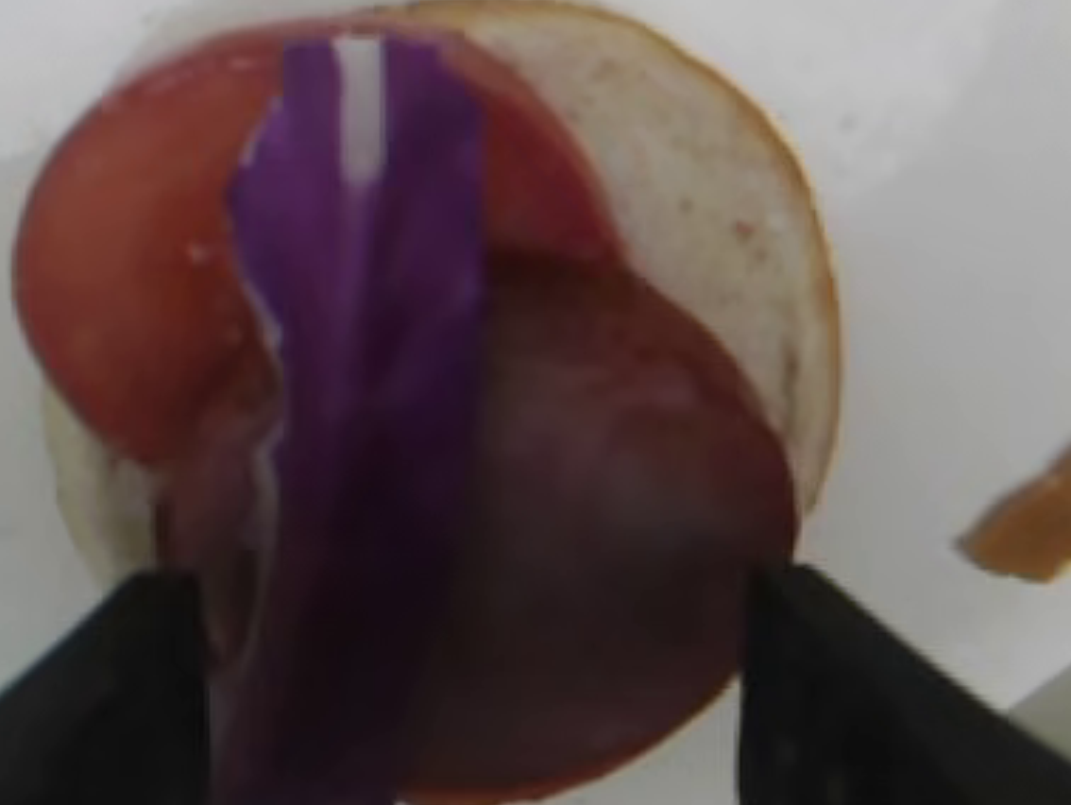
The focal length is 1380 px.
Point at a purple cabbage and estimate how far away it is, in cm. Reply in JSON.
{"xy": [361, 179], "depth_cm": 11.2}
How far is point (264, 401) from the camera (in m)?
0.124
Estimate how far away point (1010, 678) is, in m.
0.184
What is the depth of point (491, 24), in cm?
13.5
